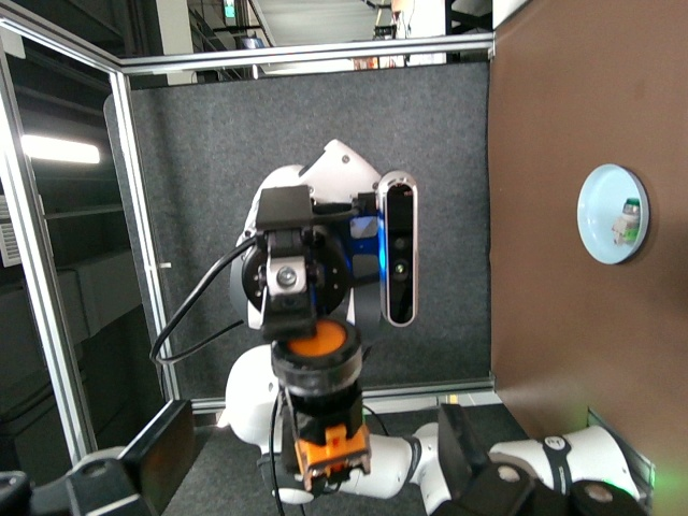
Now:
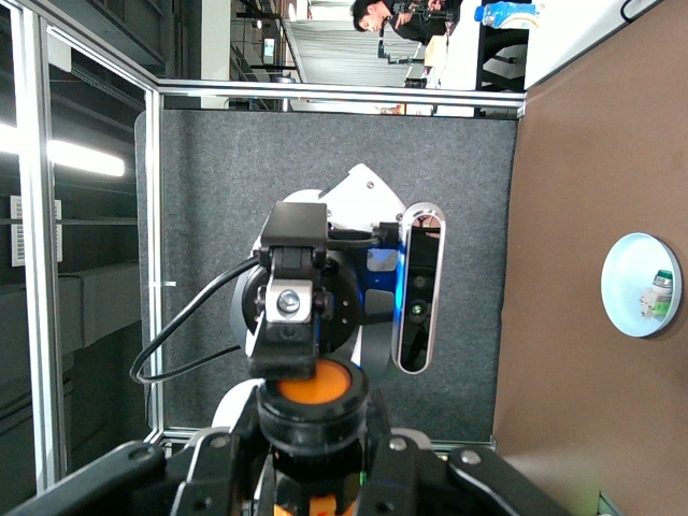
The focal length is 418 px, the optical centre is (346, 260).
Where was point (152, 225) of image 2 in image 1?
[138, 210]
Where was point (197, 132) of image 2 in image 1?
[168, 111]
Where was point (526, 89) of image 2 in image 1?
[494, 29]
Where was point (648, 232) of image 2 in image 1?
[617, 163]
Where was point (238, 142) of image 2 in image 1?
[211, 116]
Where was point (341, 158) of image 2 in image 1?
[317, 121]
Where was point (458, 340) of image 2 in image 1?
[451, 286]
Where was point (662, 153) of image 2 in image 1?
[626, 83]
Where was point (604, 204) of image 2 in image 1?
[576, 140]
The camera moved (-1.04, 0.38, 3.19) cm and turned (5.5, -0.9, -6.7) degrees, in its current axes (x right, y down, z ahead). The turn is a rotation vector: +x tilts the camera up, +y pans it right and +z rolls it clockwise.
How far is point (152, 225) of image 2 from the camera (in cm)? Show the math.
In image 1: (138, 210)
Lens distortion: small
Corrected for the turn = (138, 210) rotated by (-5.5, 0.9, 6.7) degrees = (153, 227)
Disparity in y = 227 - 225 = 2 px, too small to triangulate
Estimated depth ~ 133.9 cm
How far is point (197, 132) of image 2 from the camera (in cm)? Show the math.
In image 1: (168, 111)
Lens distortion: small
Corrected for the turn = (168, 111) rotated by (-5.5, 0.9, 6.7) degrees = (197, 137)
Disparity in y = 137 - 132 = 5 px, too small to triangulate
Estimated depth ~ 141.8 cm
